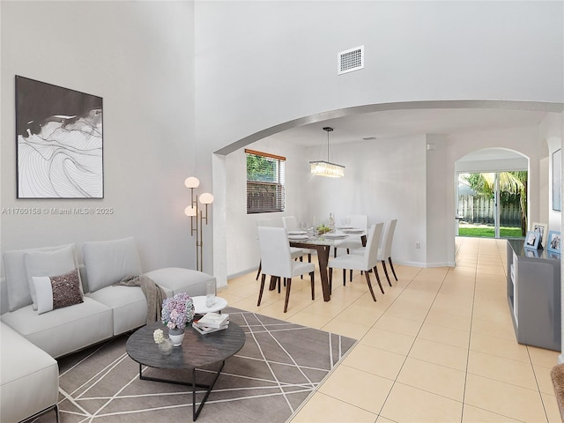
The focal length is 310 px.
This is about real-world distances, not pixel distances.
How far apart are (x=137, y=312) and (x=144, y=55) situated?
3060 mm

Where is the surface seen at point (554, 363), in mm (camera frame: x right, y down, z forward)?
(2242, 1249, 2541)

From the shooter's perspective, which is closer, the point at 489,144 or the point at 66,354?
the point at 66,354

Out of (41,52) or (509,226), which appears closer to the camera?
(41,52)

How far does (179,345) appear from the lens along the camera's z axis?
2.12m

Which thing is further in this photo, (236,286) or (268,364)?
(236,286)

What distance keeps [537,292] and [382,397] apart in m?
1.84

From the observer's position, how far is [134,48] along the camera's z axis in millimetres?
3732

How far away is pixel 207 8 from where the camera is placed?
4.43 m

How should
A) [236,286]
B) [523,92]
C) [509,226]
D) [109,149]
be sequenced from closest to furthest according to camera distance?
[523,92]
[109,149]
[236,286]
[509,226]

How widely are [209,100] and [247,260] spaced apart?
110 inches

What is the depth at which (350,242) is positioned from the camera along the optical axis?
4738 millimetres

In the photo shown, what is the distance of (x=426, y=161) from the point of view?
234 inches

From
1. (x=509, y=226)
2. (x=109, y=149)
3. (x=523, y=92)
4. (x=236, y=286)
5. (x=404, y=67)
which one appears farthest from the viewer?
(x=509, y=226)

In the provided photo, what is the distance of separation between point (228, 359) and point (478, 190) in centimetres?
1113

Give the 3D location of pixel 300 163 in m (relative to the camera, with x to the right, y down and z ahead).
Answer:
(0.44, -1.13, 7.25)

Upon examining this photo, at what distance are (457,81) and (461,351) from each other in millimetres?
2367

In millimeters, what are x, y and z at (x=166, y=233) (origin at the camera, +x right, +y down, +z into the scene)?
(-1539, 289, 4137)

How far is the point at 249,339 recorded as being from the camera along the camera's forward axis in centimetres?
300

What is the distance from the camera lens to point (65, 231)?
312cm

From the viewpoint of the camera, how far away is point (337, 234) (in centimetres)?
487

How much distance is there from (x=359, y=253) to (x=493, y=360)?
8.92ft

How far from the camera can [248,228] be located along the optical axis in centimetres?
565
